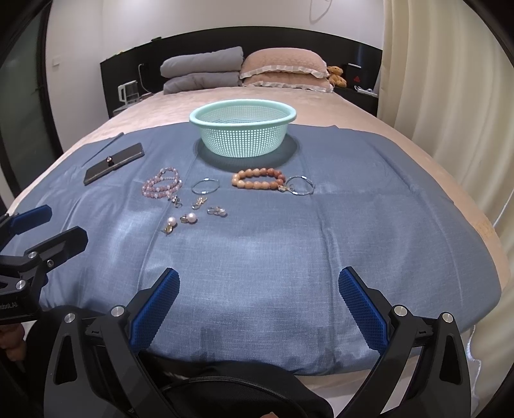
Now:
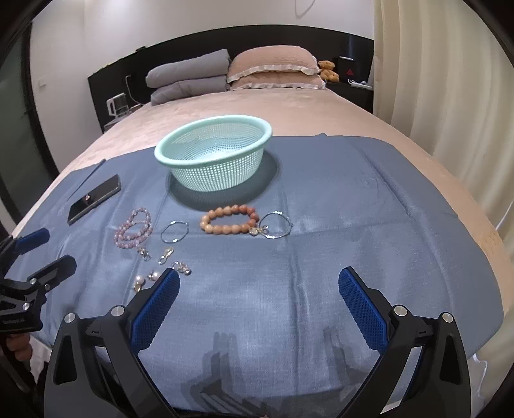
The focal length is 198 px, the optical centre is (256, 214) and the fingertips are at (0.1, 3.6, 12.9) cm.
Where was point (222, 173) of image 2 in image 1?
[251, 140]
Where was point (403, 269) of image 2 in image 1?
[411, 227]
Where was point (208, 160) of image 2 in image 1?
[241, 125]
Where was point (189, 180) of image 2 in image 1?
[219, 144]
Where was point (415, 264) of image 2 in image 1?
[420, 225]
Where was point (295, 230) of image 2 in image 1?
[317, 191]
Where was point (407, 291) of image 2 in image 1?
[416, 244]
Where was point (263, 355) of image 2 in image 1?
[301, 287]
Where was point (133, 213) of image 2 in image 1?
[161, 171]
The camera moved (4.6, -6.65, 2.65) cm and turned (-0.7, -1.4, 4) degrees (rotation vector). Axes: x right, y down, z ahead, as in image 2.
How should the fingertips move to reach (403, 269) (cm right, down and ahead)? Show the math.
Same point in image 1: (411, 227)
Lens distortion: too large to triangulate
Estimated depth ~ 18.5 cm
Right of the camera ~ 18.0 cm
Down from the camera ~ 6.8 cm
From the fingertips = (right, down, depth) - fingertips = (18.0, 6.8, 18.5) - (0.1, 3.6, 12.9) = (17.9, 3.2, 5.6) cm
Between the fingers? no
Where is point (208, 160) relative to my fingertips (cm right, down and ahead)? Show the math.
Same point in image 1: (241, 125)
Lens distortion: too large to triangulate
Estimated depth ~ 24.4 cm
Right of the camera ~ -6.2 cm
Down from the camera ~ -6.9 cm
From the fingertips = (right, down, depth) - fingertips = (-6.2, -6.9, 24.4) - (0.1, 3.6, 12.9) = (-6.3, -10.5, 11.5) cm
Between the fingers? no
